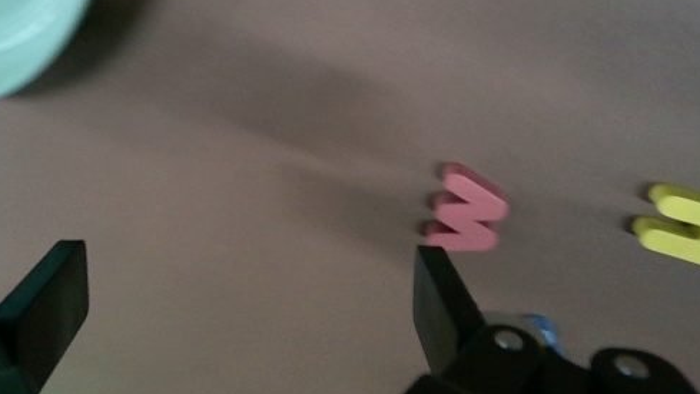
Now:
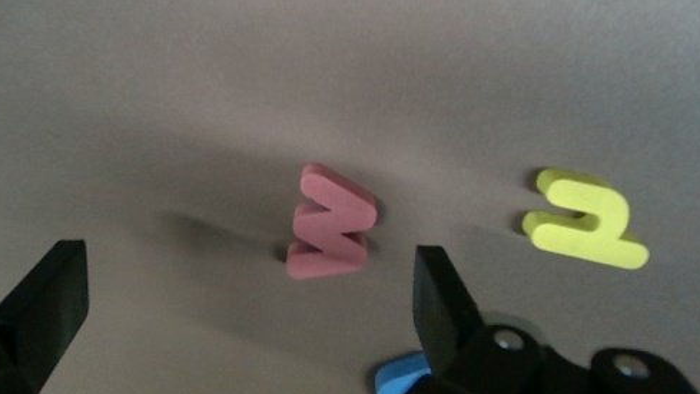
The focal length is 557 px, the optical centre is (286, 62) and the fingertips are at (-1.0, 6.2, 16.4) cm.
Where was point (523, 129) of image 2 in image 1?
[642, 150]
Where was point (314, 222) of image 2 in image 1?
[453, 210]
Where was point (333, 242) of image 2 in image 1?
[468, 227]
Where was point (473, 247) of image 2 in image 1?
[586, 241]
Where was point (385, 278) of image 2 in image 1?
[510, 257]
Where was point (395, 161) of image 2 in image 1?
[526, 167]
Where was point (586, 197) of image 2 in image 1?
[694, 211]
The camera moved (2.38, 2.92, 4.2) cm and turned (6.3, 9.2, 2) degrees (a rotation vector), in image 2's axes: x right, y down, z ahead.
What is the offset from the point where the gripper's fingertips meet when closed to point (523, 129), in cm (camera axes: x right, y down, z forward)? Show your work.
Match in image 1: (642, 150)
Lens distortion: small
With the camera's turn undone = (642, 150) rotated by (-6.3, -9.2, -2) degrees = (536, 194)
Shift in y = 194 - 129 = 65 px
Pixels from centre = 194 - 62 = 132 px
Depth = (focal length · move down - pixels from centre · move ahead) / shift = (557 · 2.92 - 132 · 4.2) / 65 = (1626.44 - 554.4) / 65 = 1072.04 / 65 = 16.5 cm
Right of the camera = (x - centre x) · depth / focal length = (523 - 286) · 16.5 / 557 = 7.0 cm
Down from the camera = (y - centre y) · depth / focal length = (129 - 62) · 16.5 / 557 = 2.0 cm
From the fingertips = (right, down, depth) - fingertips = (7.0, 2.0, 16.5) - (-1.0, 6.2, 16.4) = (8.0, -4.2, 0.1) cm
Would the fingertips close on that exact spot? no
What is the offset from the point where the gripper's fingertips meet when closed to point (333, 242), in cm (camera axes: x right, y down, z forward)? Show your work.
Match in image 1: (468, 227)
Lens distortion: small
With the camera's turn undone = (468, 227) rotated by (-6.3, -9.2, -2) degrees = (385, 283)
Shift in x = 385 - 333 = 52 px
Pixels from centre = 385 - 286 = 99 px
Depth = (focal length · move right - pixels from centre · move ahead) / shift = (557 · 2.38 - 99 · 4.2) / 52 = (1325.66 - 415.8) / 52 = 909.86 / 52 = 17.5 cm
Right of the camera = (x - centre x) · depth / focal length = (333 - 286) · 17.5 / 557 = 1.5 cm
Down from the camera = (y - centre y) · depth / focal length = (242 - 62) · 17.5 / 557 = 5.7 cm
From the fingertips = (right, down, depth) - fingertips = (1.5, 5.7, 17.5) - (-1.0, 6.2, 16.4) = (2.5, -0.5, 1.1) cm
Would the fingertips close on that exact spot? maybe
